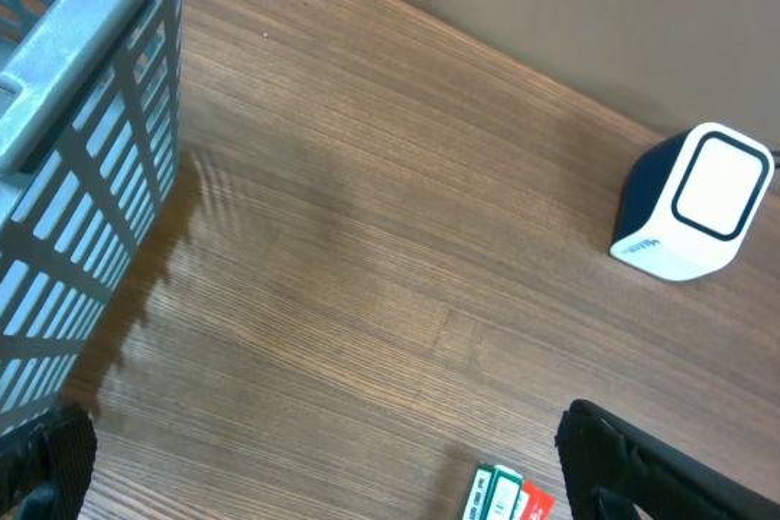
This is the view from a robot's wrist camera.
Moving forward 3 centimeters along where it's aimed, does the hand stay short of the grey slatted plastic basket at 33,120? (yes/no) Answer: Yes
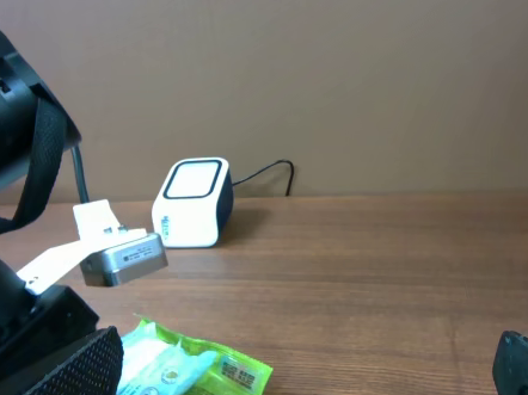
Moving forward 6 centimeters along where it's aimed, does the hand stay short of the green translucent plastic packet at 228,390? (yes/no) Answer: Yes
